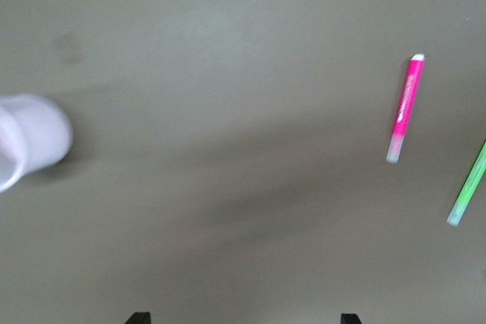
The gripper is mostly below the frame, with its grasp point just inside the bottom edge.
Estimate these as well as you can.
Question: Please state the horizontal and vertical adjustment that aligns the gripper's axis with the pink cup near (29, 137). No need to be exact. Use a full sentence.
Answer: In the gripper frame, pointing the fingers straight at the pink cup near (29, 137) calls for a shift of 220 mm left and 109 mm up.

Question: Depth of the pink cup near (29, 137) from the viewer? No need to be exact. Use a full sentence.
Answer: The pink cup near (29, 137) has a depth from the camera of 307 mm.

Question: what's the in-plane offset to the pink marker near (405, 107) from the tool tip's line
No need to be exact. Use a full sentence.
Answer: To point right at the pink marker near (405, 107), I need to shift 185 mm right and 157 mm up.

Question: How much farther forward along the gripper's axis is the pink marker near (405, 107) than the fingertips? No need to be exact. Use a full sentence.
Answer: The pink marker near (405, 107) lies ahead of the gripper tips, along the gripper axis, by 255 mm.

